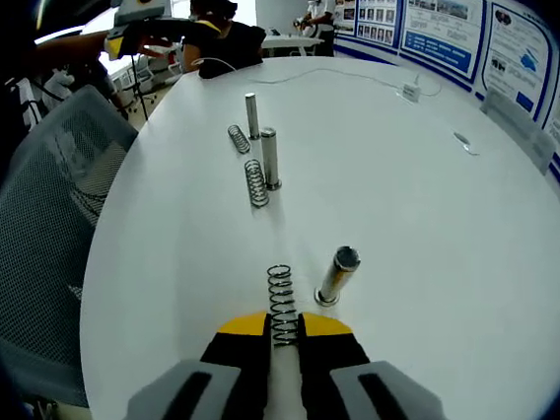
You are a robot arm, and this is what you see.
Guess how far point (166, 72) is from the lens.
320.1 cm
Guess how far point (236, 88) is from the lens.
40.1 cm
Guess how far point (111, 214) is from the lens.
18.1 cm
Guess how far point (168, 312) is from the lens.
11.9 cm
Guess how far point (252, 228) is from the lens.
16.3 cm
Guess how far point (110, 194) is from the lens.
20.3 cm
